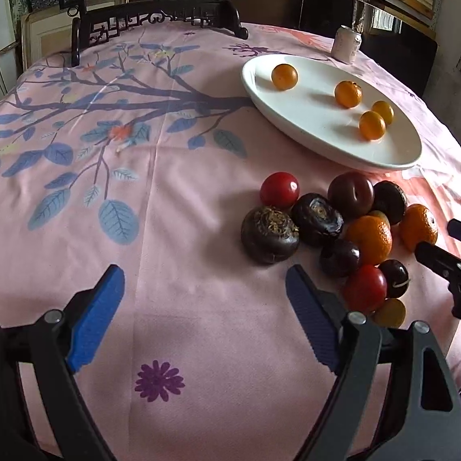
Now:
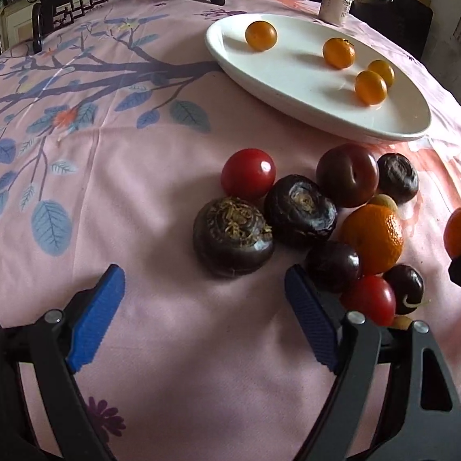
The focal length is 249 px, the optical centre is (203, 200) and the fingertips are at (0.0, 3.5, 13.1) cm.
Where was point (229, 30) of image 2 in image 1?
[259, 70]
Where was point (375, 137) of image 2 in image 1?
[374, 167]
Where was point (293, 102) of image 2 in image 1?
[310, 137]
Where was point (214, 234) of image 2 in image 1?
[261, 229]
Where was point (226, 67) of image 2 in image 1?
[258, 104]
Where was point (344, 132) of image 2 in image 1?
[349, 163]
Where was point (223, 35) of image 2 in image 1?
[255, 75]
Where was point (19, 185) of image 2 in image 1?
[81, 185]
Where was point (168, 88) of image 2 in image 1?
[210, 118]
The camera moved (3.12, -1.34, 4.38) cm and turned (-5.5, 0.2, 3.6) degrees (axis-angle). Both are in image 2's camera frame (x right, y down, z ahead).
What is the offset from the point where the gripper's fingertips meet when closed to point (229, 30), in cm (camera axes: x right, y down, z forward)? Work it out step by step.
In image 1: (259, 70)
Lens distortion: large, but it mostly cancels out here
Without the rotation = (259, 70) rotated by (5.5, -0.2, -3.6) degrees = (252, 34)
Shift in x = 252 − 229 = 23 px
Pixels from centre = 252 − 203 = 49 px
Depth = (focal length × move right − pixels from centre × move ahead) ÷ shift = (249 × 3.12 − 49 × 4.38) ÷ 23 = (776.88 − 214.62) ÷ 23 = 562.26 ÷ 23 = 24.4 cm
Right of the camera ≈ 3.0 cm
Down from the camera ≈ -20.1 cm
Offset = (right, down, depth) − fingertips = (3.0, -20.1, 24.4) − (0.0, 3.5, 13.1) = (3.0, -23.6, 11.3) cm
Would the fingertips close on that exact spot? no
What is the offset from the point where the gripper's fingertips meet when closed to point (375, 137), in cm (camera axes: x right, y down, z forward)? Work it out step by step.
In image 1: (374, 167)
Lens distortion: too large to triangulate
Depth by eye ≈ 14.0 cm
Right of the camera ≈ 12.0 cm
Down from the camera ≈ -4.4 cm
Offset = (right, down, depth) − fingertips = (12.0, -4.4, 14.0) − (0.0, 3.5, 13.1) = (12.0, -7.9, 0.9) cm
Would the fingertips close on that exact spot? no
